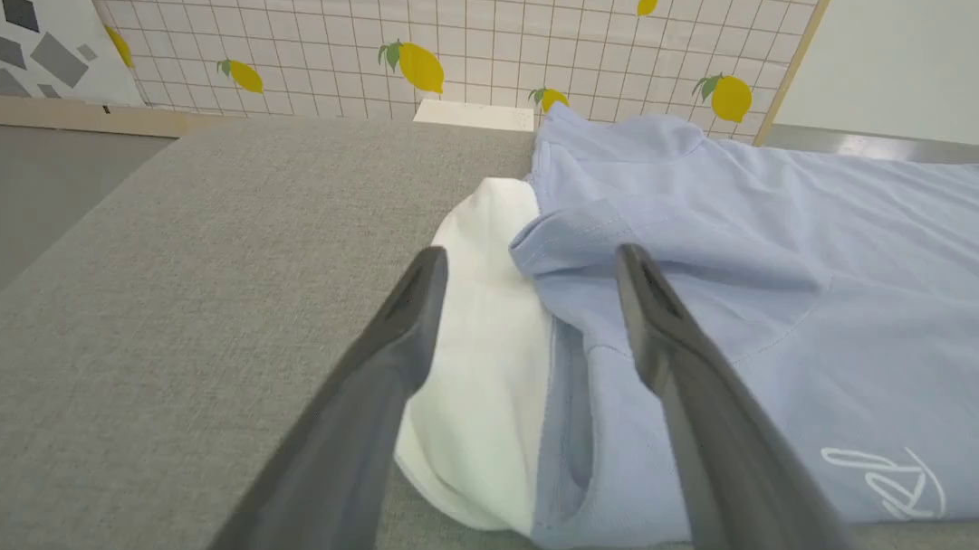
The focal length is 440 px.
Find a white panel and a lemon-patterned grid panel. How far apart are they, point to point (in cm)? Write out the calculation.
White panel: pixel (488, 353), depth ≈ 19.1 cm
Lemon-patterned grid panel: pixel (479, 9), depth ≈ 75.6 cm
Difference across the image ≈ 43.2 cm
Depth difference = 75.6 - 19.1 = 56.5 cm
Straight-line distance = √(difference across the image² + depth difference²) = √(43.2² + 56.5²) = 71.1 cm
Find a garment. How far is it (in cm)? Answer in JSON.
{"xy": [796, 308], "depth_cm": 22.2}
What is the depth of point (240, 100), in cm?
88.5
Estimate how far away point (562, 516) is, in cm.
14.9
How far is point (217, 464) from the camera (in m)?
0.16
